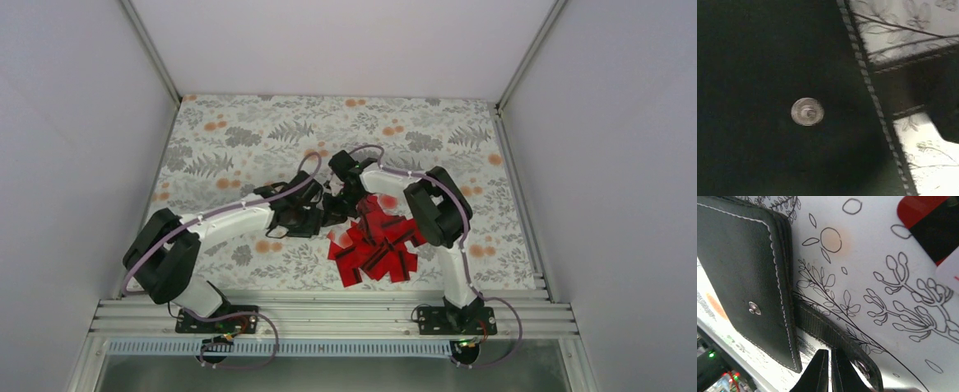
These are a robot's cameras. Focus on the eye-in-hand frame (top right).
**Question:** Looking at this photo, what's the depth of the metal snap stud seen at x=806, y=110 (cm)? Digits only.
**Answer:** 12.5

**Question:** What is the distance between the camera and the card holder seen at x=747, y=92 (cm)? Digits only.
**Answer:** 12.3

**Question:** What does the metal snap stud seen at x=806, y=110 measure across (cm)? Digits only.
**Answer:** 1.1

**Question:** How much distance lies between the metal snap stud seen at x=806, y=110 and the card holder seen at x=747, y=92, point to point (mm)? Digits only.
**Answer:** 19

